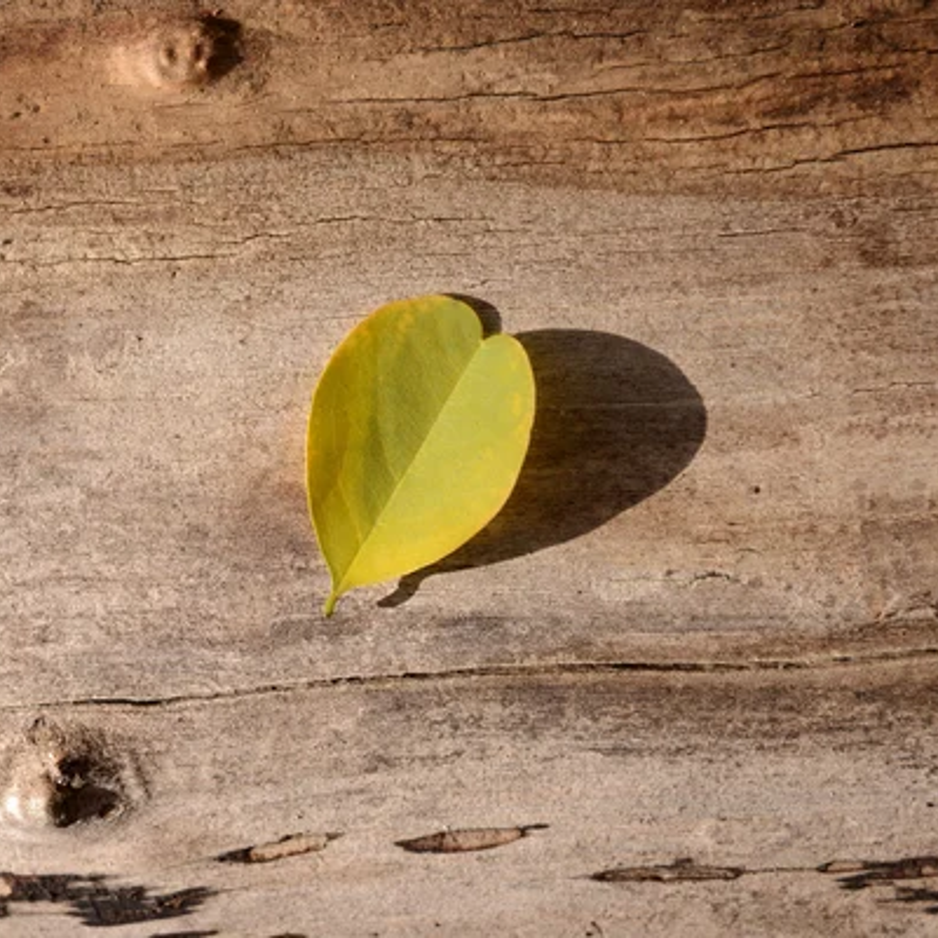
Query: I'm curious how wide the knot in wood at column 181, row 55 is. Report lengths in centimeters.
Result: 1.2 centimeters
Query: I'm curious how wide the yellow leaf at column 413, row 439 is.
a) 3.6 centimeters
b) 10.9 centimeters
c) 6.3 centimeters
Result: a) 3.6 centimeters
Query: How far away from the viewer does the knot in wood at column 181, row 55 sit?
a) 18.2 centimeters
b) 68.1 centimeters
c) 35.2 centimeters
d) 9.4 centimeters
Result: c) 35.2 centimeters
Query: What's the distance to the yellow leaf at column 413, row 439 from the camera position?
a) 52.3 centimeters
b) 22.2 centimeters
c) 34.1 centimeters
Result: c) 34.1 centimeters
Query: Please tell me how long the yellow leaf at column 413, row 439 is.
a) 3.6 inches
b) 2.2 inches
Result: b) 2.2 inches
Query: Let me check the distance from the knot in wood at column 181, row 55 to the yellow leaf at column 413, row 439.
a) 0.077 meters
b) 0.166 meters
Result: a) 0.077 meters
